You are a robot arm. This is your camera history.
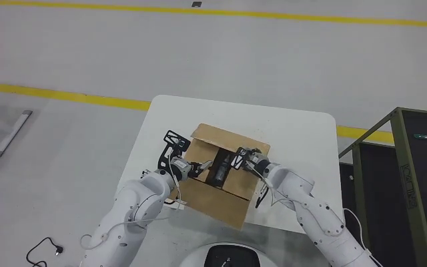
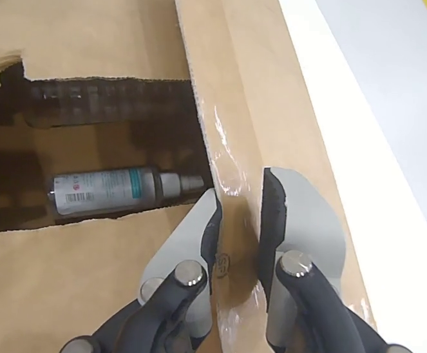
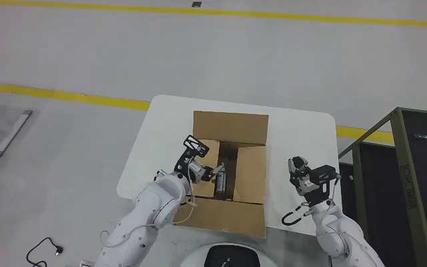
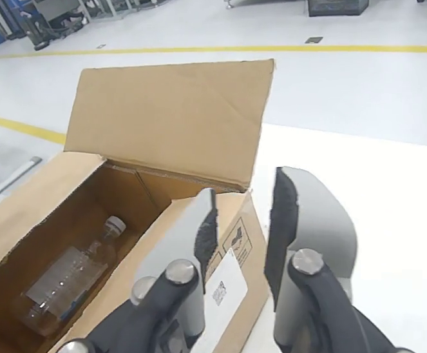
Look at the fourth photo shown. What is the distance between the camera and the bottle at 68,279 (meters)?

around 0.423 meters

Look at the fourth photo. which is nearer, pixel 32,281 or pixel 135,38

pixel 32,281

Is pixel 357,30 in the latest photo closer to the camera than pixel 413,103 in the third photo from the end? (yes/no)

no

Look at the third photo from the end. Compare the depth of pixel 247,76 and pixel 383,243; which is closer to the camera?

pixel 247,76

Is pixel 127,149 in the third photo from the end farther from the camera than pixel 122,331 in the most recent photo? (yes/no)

yes

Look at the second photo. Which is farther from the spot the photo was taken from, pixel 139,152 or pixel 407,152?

pixel 407,152

